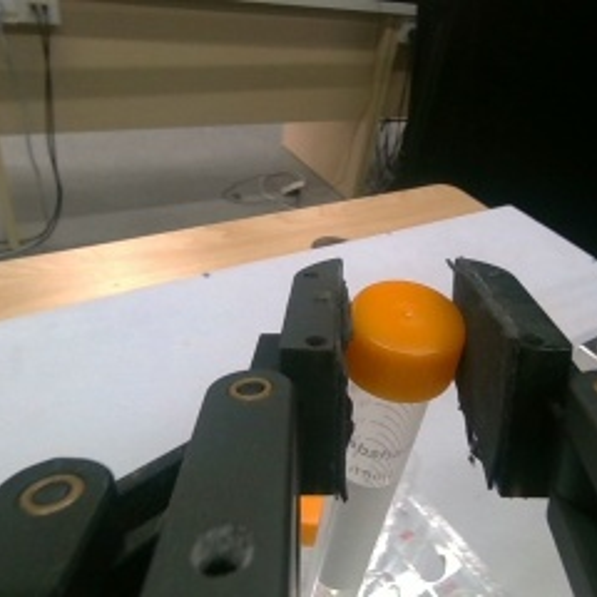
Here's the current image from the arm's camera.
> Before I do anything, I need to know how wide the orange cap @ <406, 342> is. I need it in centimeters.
Something like 2.0 cm.
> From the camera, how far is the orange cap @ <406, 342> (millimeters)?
Estimated at 97 mm.
